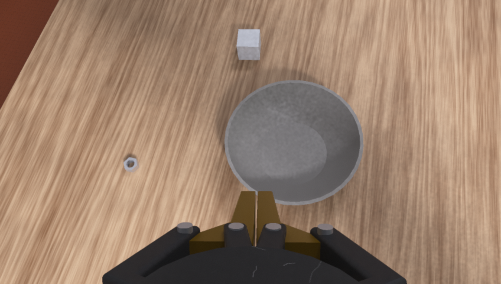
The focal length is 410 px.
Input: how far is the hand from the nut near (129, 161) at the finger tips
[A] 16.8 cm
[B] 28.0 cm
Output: B
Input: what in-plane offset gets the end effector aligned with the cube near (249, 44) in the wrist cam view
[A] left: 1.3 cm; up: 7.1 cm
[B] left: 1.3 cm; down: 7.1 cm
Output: A
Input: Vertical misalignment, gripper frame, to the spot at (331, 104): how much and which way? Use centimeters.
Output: up: 1.4 cm
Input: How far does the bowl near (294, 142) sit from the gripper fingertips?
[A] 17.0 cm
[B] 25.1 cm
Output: B
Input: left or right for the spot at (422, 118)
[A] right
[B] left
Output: A
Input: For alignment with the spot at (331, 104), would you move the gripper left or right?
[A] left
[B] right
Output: B
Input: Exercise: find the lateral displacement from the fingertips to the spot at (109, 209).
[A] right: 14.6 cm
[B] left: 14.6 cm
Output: B
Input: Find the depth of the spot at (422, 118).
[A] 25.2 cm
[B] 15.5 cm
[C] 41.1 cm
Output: C
